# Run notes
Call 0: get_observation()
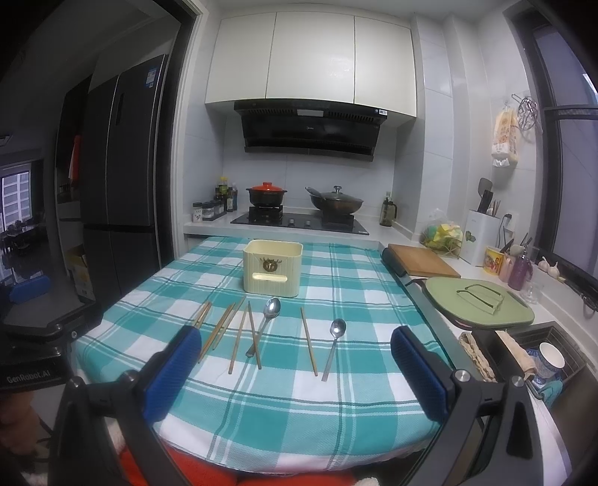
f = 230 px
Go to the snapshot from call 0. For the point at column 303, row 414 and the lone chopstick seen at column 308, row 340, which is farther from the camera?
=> the lone chopstick seen at column 308, row 340
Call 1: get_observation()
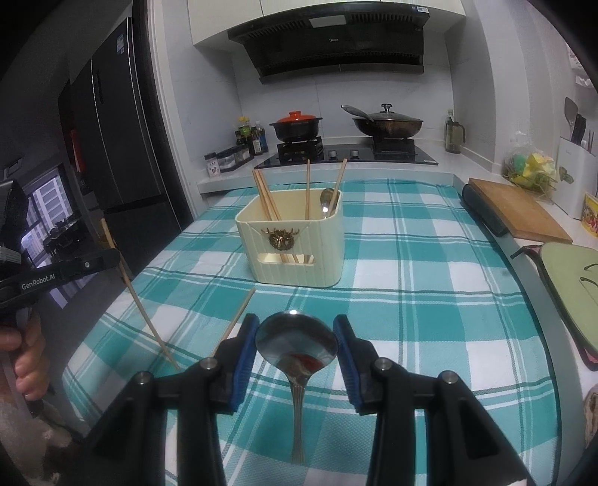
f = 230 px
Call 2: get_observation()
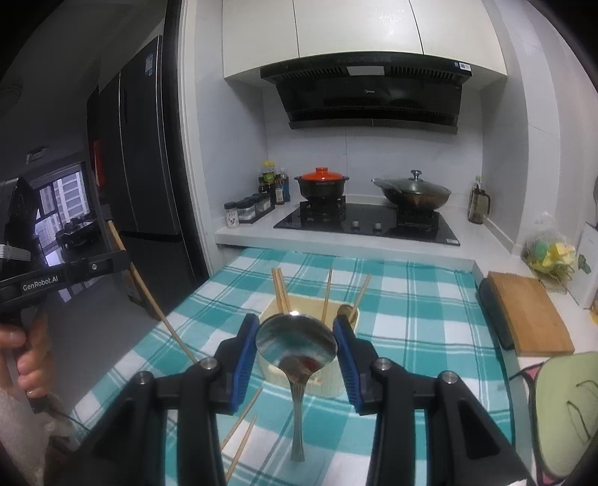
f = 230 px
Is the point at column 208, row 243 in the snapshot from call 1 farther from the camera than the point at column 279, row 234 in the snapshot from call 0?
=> no
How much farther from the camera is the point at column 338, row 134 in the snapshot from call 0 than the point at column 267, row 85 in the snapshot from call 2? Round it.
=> 25 cm
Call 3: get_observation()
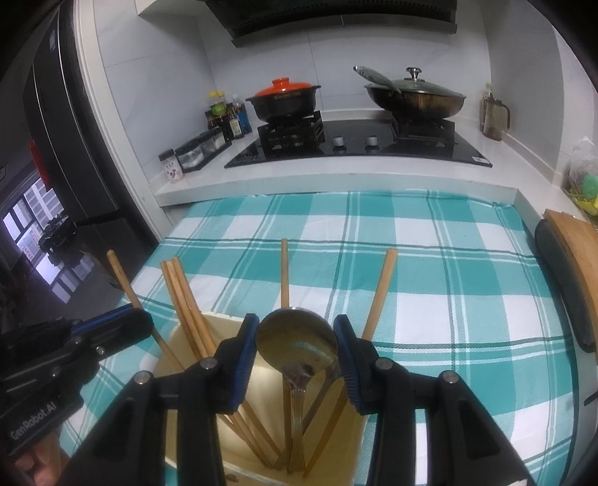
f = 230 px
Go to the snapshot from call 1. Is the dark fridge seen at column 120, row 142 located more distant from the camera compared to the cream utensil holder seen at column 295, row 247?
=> yes
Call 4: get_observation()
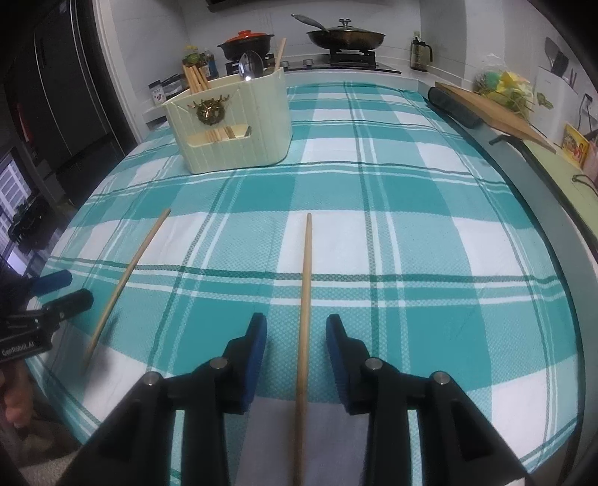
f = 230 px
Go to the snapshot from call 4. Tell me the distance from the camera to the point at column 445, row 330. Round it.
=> approx. 14 cm
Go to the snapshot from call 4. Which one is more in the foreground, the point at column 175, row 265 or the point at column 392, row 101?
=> the point at column 175, row 265
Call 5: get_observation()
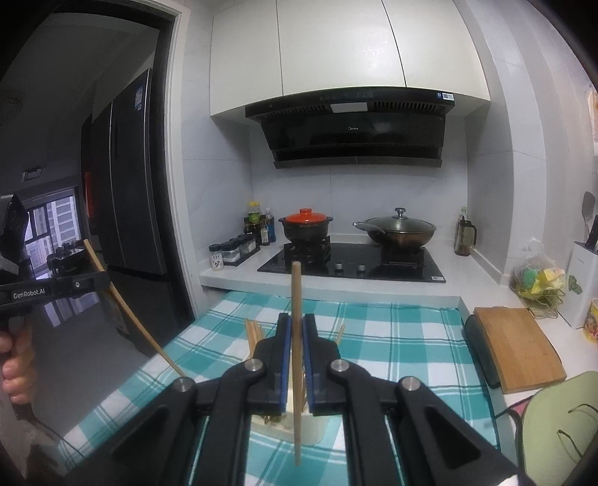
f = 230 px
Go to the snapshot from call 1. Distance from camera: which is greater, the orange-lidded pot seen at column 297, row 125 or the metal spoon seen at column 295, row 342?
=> the orange-lidded pot
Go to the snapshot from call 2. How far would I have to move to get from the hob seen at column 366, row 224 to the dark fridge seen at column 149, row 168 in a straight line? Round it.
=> approx. 102 cm
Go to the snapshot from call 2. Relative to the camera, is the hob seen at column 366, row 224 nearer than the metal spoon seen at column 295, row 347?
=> no
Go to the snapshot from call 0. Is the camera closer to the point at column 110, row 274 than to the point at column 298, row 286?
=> no
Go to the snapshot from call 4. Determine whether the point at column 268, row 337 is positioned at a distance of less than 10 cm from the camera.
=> no
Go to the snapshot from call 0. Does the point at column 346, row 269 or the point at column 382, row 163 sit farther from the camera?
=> the point at column 382, row 163
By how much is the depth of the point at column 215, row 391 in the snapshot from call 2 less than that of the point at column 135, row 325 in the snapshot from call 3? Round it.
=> 4 cm
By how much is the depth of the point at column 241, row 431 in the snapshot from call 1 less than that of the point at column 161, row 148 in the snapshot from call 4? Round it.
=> 23 cm
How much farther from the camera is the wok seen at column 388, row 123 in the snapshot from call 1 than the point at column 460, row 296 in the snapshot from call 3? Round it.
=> 46 cm
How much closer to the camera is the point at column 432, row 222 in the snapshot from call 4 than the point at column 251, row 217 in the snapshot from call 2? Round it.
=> 82 cm
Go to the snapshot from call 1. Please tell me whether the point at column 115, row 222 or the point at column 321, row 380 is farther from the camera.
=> the point at column 115, row 222
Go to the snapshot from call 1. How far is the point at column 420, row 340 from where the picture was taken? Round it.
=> approx. 26 cm
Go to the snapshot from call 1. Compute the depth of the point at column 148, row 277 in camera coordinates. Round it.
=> approx. 47 cm
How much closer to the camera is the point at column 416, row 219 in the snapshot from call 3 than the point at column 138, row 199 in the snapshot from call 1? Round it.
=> 62 cm
